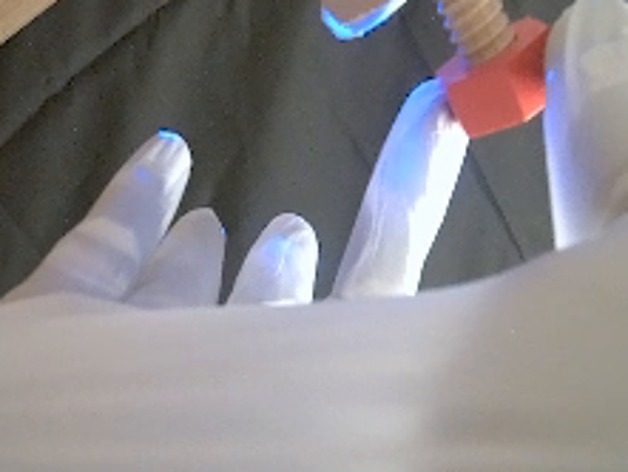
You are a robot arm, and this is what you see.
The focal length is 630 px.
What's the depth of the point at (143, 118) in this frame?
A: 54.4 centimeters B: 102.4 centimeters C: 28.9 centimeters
A
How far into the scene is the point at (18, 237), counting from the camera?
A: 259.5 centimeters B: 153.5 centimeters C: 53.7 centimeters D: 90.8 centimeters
C
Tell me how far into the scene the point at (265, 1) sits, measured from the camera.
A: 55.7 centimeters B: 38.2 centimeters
A
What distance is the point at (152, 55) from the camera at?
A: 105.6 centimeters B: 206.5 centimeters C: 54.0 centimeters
C
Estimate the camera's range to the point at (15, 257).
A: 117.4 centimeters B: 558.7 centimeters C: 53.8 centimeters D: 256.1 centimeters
C
